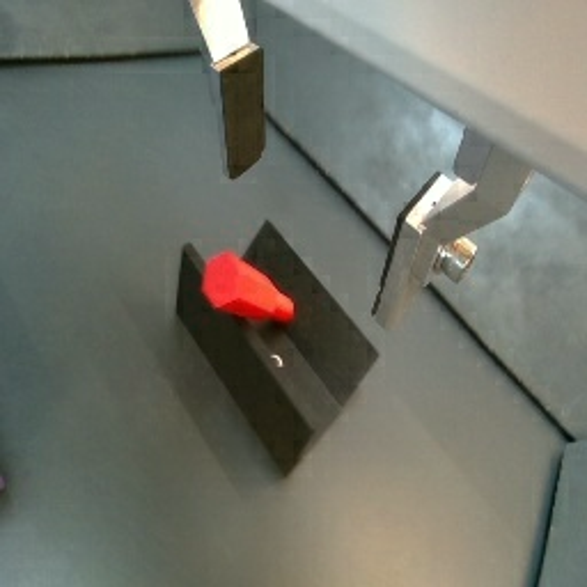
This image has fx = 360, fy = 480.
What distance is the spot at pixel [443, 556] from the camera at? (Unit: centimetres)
23.1
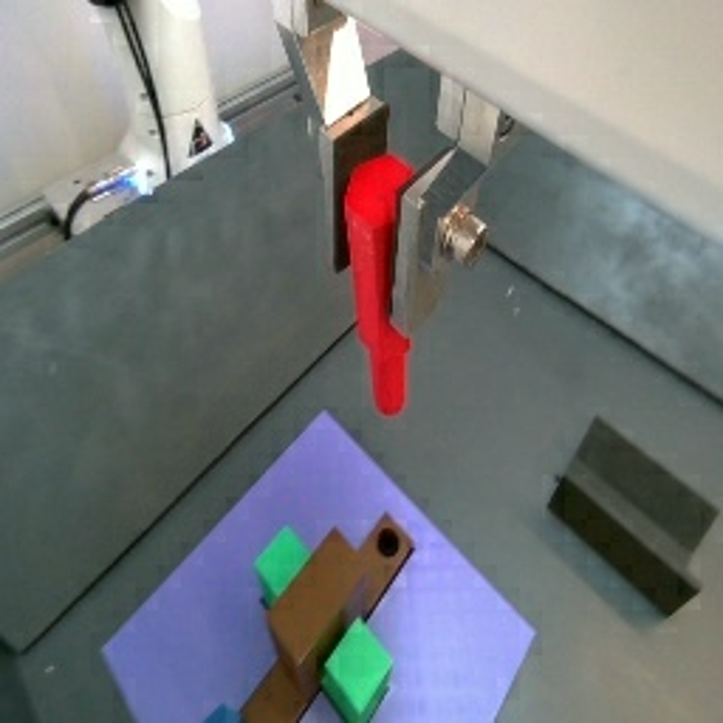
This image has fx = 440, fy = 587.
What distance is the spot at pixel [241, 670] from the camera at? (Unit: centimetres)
31.7
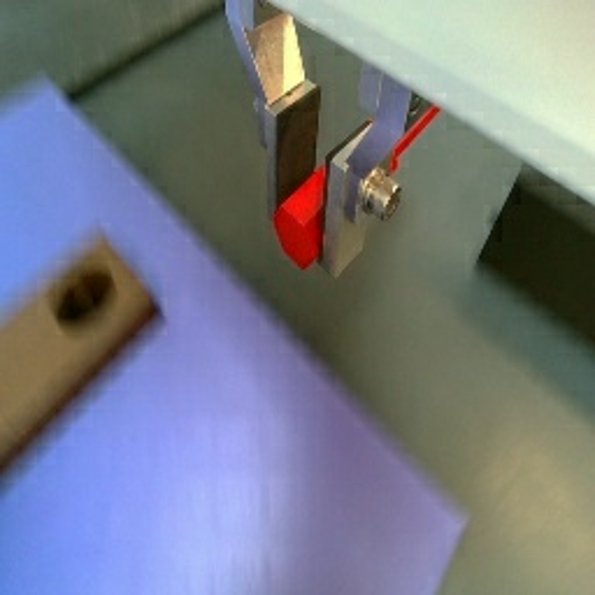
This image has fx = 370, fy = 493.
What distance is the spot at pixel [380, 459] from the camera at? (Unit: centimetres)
10.3
